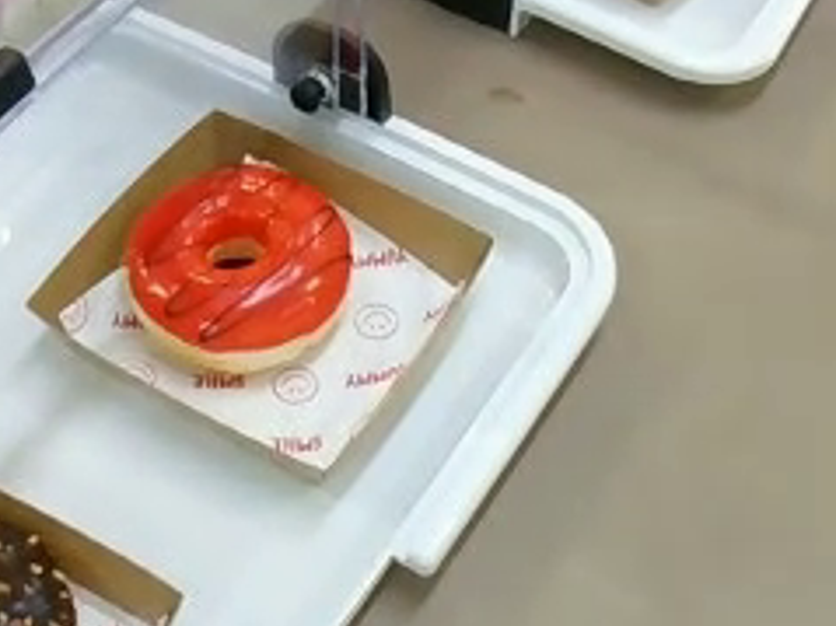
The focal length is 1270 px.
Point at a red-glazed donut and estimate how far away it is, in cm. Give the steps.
Position in the image: (239, 257)
Endpoints: (131, 297), (348, 242)
Apparent size = √((348 - 131)² + (297 - 242)²) = 224 px
True size ≈ 8.9 cm
Depth = focal length × true size / apparent size = 1270 × 8.9 / 224 = 50.5 cm
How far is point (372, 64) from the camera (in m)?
0.520
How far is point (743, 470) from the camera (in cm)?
49.5
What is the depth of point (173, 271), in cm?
48.8
